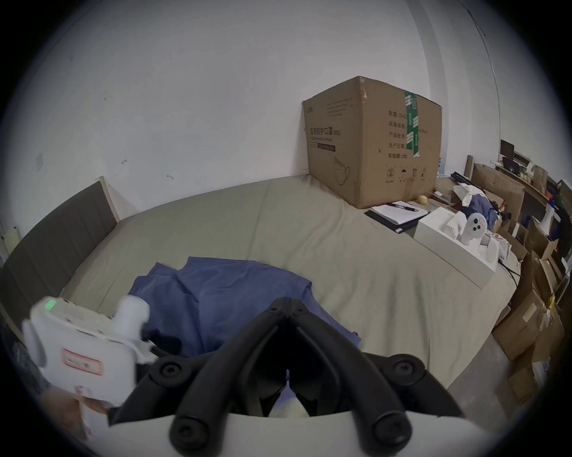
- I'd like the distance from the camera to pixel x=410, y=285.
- 0.297 metres
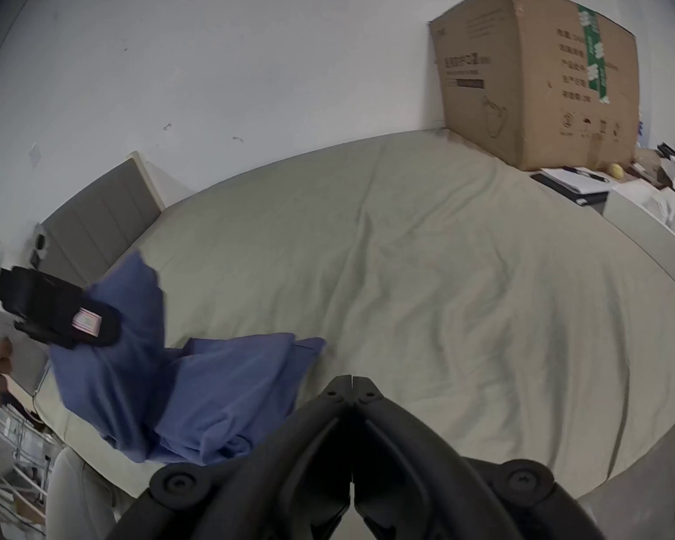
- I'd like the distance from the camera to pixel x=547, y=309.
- 0.213 metres
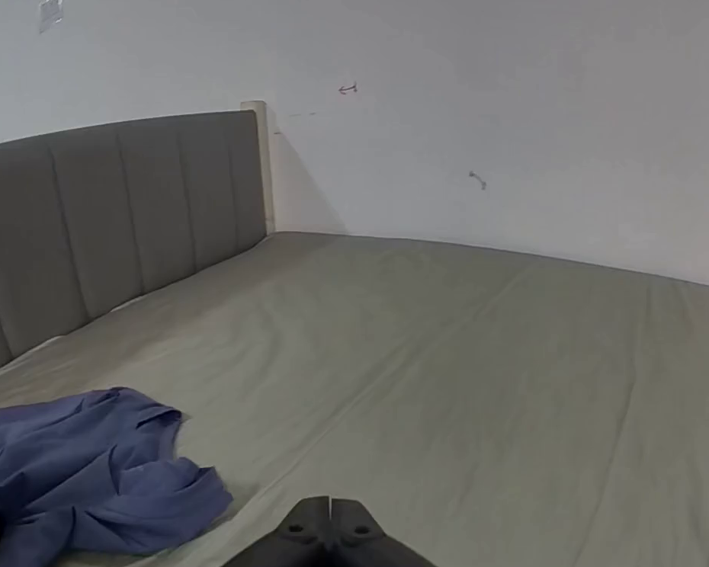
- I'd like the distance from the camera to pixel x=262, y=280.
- 0.870 metres
